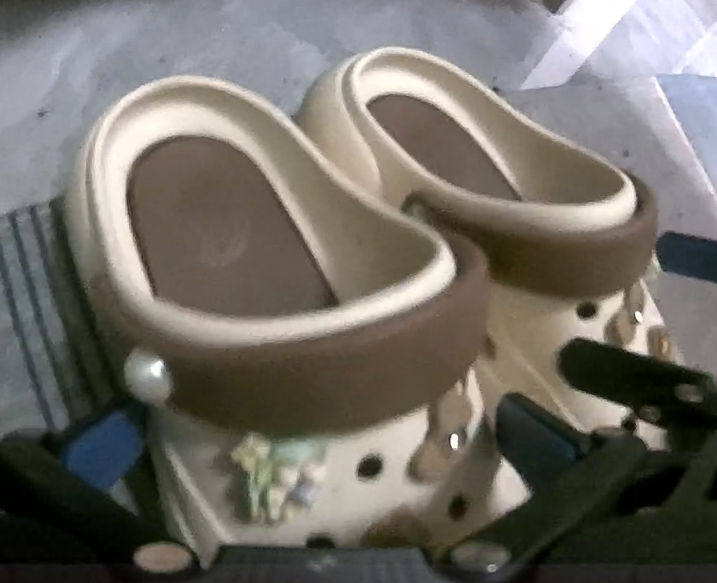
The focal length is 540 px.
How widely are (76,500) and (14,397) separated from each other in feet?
0.361

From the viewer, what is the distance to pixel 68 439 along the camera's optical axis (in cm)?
9.6

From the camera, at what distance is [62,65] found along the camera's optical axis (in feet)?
0.693

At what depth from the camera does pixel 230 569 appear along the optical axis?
5.9 cm

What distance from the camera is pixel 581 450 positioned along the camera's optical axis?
99 mm

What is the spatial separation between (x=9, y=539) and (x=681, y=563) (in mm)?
87

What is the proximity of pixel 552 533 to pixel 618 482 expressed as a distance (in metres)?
0.021

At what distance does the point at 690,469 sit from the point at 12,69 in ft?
0.943

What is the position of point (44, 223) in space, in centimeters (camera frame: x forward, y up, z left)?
(18.3, 2.6, 12.1)

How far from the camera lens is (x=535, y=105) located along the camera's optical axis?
314 millimetres

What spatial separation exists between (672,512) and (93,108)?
9.62 inches

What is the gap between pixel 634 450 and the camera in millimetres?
90

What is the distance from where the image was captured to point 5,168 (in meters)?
0.182

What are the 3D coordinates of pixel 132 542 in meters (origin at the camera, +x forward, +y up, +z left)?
(0.063, -0.034, 0.030)

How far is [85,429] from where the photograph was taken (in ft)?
0.335

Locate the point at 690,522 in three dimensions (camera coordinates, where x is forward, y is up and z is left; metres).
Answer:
(0.060, -0.033, -0.047)

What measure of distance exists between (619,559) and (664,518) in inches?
0.47

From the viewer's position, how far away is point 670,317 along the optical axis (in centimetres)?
26.9
